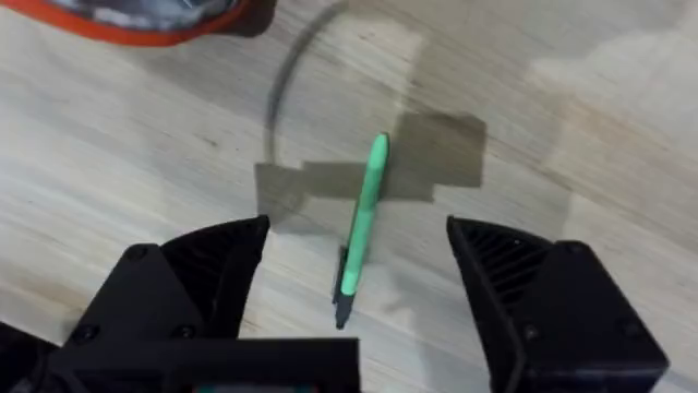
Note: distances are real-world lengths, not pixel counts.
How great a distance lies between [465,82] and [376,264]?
129 mm

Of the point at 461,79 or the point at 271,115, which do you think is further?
the point at 271,115

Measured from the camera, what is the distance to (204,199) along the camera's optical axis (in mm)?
265

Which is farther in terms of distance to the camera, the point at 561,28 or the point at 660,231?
the point at 660,231

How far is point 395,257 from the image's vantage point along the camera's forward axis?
26.6 cm

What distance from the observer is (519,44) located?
8.09 inches

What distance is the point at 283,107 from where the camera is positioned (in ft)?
0.77

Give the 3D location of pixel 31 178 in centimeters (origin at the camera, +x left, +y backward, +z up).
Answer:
(22.2, -27.4, 0.8)

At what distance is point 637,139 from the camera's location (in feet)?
0.71

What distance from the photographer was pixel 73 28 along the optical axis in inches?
5.52

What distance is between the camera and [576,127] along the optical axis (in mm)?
219

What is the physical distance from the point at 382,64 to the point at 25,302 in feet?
1.12

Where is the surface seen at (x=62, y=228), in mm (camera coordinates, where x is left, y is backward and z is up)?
(211, -289, -28)

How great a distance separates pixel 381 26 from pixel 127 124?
167 millimetres

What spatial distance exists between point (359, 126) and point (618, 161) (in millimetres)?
147

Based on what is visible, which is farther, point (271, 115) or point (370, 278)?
point (370, 278)

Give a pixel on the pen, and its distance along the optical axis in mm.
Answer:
(361, 228), 251 mm

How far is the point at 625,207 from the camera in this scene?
234mm
